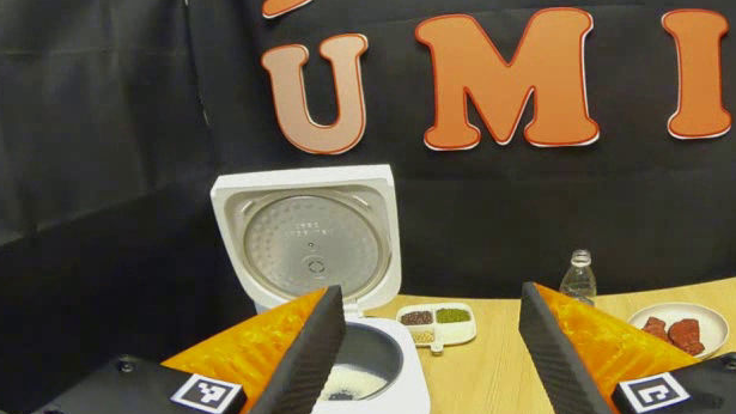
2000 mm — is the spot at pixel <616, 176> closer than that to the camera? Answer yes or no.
yes

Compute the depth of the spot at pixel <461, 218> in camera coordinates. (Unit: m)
0.810 m

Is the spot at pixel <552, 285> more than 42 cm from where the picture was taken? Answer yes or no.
yes

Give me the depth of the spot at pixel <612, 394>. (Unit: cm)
7.0 cm

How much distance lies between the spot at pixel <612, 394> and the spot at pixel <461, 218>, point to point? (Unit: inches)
29.7 in

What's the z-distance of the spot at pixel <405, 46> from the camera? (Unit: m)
0.733 m

